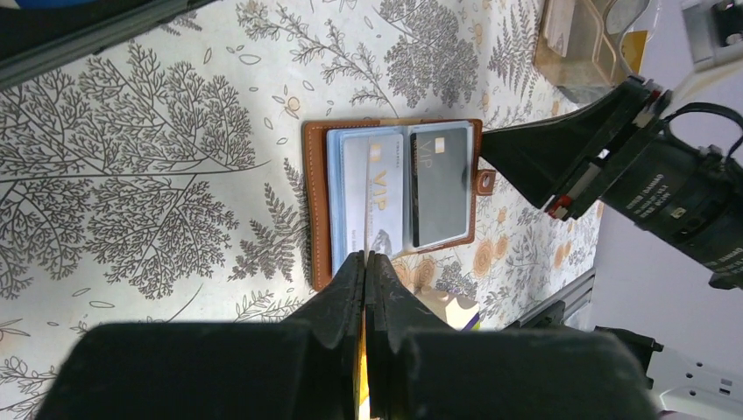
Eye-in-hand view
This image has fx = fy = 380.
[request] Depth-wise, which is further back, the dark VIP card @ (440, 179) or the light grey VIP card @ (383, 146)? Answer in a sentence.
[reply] Measured from the camera, the farther of the dark VIP card @ (440, 179) and the light grey VIP card @ (383, 146) is the dark VIP card.
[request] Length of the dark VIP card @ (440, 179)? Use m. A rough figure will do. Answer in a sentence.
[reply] The longest side of the dark VIP card @ (440, 179) is approximately 0.08 metres.
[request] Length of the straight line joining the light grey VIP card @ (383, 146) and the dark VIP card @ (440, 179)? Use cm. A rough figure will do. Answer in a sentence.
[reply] The real-world distance between the light grey VIP card @ (383, 146) and the dark VIP card @ (440, 179) is approximately 6 centimetres.
